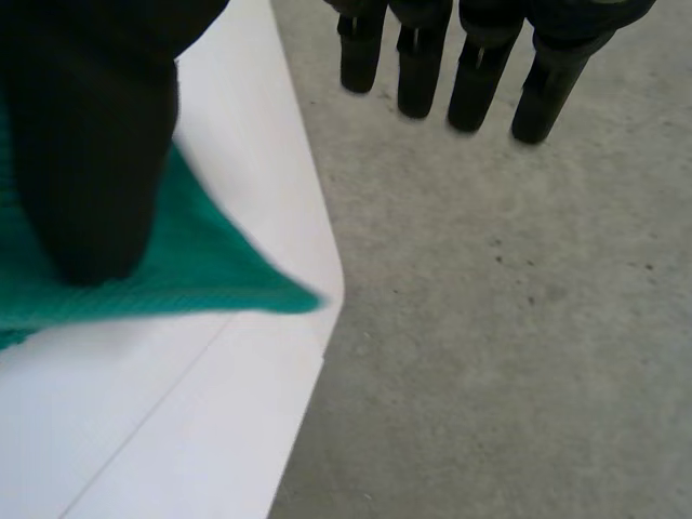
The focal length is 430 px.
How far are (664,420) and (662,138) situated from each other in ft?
1.299

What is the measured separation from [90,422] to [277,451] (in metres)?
0.174

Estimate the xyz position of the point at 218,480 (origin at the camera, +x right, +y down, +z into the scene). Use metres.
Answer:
(-0.069, 0.126, 0.236)

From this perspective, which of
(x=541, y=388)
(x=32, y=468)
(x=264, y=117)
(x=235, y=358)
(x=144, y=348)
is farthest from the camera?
(x=541, y=388)

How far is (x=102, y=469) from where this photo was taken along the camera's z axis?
0.541 feet

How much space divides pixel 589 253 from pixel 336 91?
1.227 ft

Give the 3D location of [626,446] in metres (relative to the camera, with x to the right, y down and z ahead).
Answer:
(0.420, 0.281, 0.623)

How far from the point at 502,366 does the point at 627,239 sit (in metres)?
0.235

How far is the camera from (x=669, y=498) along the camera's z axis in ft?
2.108

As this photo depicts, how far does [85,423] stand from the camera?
0.530ft

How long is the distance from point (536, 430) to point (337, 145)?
515 millimetres

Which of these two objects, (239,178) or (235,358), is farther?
(239,178)

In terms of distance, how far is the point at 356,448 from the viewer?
72.1 centimetres

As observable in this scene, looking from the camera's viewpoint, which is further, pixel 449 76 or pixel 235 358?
pixel 449 76

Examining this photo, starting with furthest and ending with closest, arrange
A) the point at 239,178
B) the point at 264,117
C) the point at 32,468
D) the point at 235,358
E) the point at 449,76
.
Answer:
the point at 449,76, the point at 264,117, the point at 239,178, the point at 235,358, the point at 32,468

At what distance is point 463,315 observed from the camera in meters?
0.594

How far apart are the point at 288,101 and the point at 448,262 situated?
0.943 feet

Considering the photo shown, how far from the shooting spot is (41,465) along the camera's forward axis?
14.3cm

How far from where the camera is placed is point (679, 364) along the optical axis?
563 millimetres

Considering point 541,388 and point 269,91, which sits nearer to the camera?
point 269,91

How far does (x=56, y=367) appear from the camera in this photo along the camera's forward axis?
6.08 inches

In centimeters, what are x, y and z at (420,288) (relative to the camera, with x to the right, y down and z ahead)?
(10.8, 4.4, 59.1)

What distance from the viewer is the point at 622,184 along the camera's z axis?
49.6 cm
